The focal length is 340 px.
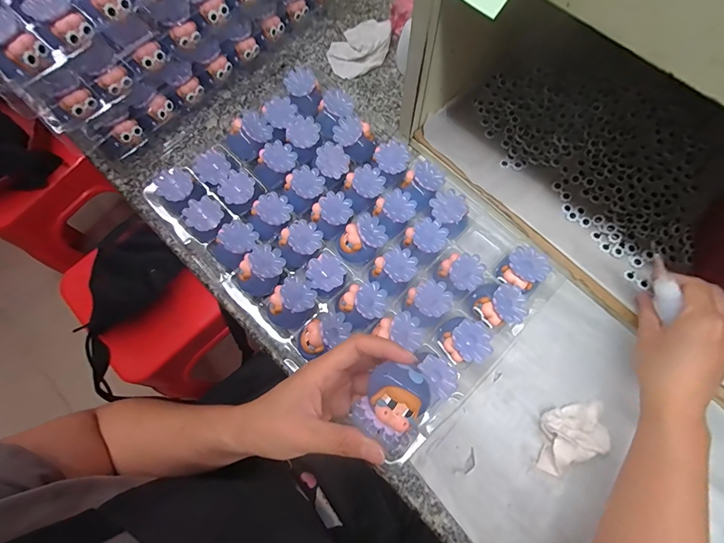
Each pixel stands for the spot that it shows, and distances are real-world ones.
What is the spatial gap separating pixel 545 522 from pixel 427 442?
121 millimetres

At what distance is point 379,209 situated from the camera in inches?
14.29

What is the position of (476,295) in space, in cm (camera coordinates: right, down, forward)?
(11.4, 2.4, 34.1)

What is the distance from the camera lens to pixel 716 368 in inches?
10.40

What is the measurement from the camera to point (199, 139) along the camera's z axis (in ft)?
1.487

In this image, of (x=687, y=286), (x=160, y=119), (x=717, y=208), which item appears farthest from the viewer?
(x=160, y=119)

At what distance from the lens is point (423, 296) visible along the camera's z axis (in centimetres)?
32.9

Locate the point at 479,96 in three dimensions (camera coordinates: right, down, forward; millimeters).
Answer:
(148, -220, 432)

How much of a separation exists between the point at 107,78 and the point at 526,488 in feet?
1.954

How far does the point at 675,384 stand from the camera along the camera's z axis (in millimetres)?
268

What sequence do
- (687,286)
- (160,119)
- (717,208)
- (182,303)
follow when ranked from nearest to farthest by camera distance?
(687,286), (717,208), (160,119), (182,303)

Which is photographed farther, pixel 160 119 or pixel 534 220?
pixel 160 119

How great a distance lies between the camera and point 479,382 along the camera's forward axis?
0.341m

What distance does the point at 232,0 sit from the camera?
41.7 cm

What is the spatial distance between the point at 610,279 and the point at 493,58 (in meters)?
0.307

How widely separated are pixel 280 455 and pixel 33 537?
0.129 m

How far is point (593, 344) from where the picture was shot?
0.346 meters

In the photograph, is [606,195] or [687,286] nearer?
[687,286]

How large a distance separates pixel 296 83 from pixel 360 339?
0.348m

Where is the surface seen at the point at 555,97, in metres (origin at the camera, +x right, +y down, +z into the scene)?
(0.243, -0.218, 0.431)

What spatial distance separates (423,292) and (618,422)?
218mm

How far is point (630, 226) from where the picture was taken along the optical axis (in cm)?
37.2

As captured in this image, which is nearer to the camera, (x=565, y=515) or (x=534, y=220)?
(x=565, y=515)
